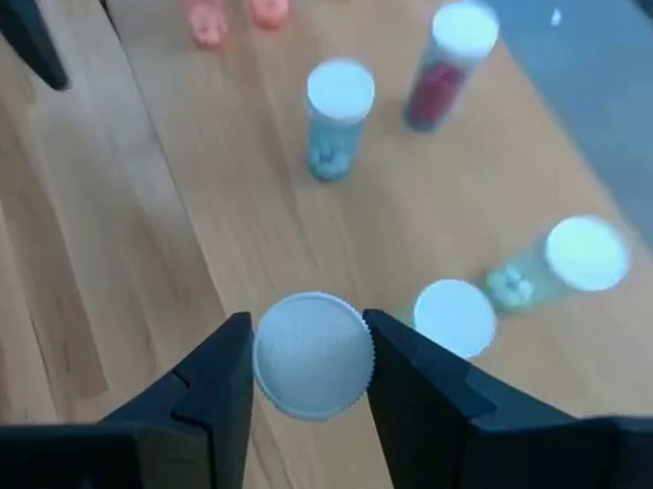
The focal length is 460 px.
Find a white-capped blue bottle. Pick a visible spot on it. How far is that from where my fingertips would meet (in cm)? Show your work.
Where the fingertips would meet: pixel (313, 328), depth ≈ 10.9 cm
White-capped blue bottle: pixel (339, 81), depth ≈ 17.7 cm
Forward = object depth − fingertip depth = 17.7 − 10.9 = 6.8 cm
Right of the fingertips ≈ 1.7 cm
Down from the fingertips ≈ -8.5 cm
Total distance = √(forward² + right² + down²) = √(6.8² + 1.7² + (-8.5)²) = 11.0 cm
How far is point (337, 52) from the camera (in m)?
0.255
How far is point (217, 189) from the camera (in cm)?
23.4
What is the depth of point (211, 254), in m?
0.224
